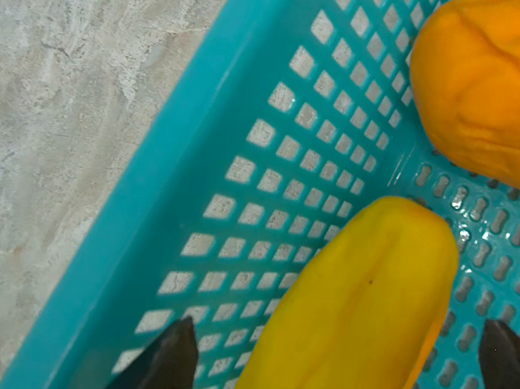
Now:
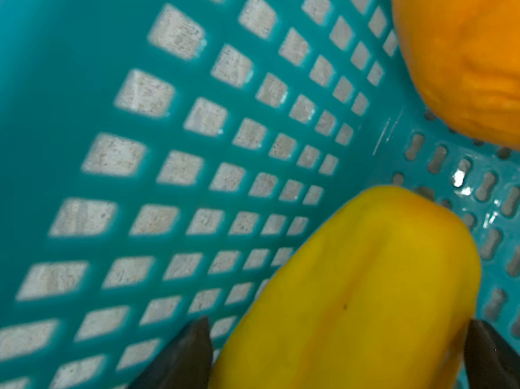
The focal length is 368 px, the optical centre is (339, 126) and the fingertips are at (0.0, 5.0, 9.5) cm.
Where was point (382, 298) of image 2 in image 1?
[397, 279]
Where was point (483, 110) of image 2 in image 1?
[472, 149]
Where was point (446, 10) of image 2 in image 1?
[447, 82]
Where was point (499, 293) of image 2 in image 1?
[488, 294]
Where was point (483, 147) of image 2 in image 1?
[476, 178]
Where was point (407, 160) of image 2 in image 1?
[417, 185]
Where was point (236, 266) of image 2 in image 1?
[289, 258]
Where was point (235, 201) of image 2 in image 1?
[295, 207]
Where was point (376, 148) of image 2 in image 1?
[393, 175]
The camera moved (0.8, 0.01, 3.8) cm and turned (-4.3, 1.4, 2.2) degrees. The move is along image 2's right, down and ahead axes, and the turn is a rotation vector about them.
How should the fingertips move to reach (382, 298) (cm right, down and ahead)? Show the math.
Match in image 1: (397, 279)
Lens distortion: small
Without the rotation = (397, 279) rotated by (4.3, -1.4, -2.2) degrees = (391, 245)
Parallax in y = 245 − 298 = -53 px
Pixels from centre = 245 − 126 = 119 px
Depth = (focal length × move down − pixels from centre × move ahead) / parallax = (368 × 0.01 − 119 × 3.8) / (-53) = (3.68 − 452.2) / (-53) = -448.52 / (-53) = 8.5 cm
Right of the camera ≈ 1.0 cm
Down from the camera ≈ 3.7 cm
From the fingertips = (right, down, depth) − fingertips = (1.0, 3.7, 8.5) − (0.0, 5.0, 9.5) = (1.0, -1.3, -1.0) cm
Would closing now pinch that exact spot? maybe
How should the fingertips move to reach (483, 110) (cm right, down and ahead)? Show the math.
Match in image 1: (472, 149)
Lens distortion: small
Without the rotation = (472, 149) rotated by (4.3, -1.4, -2.2) degrees = (462, 116)
Parallax in x = 462 − 483 = -21 px
Pixels from centre = 462 − 339 = 123 px
Depth = (focal length × move right − pixels from centre × move ahead) / parallax = (368 × 0.8 − 123 × 3.8) / (-21) = (294.4 − 467.4) / (-21) = -173 / (-21) = 8.2 cm
Right of the camera = (x − centre x) × depth / focal length = (483 − 339) × 8.2 / 368 = 3.2 cm
Down from the camera = (y − centre y) × depth / focal length = (110 − 126) × 8.2 / 368 = -0.4 cm
From the fingertips = (right, down, depth) − fingertips = (3.2, -0.4, 8.2) − (0.0, 5.0, 9.5) = (3.2, -5.4, -1.3) cm
Would closing now pinch that exact spot? no
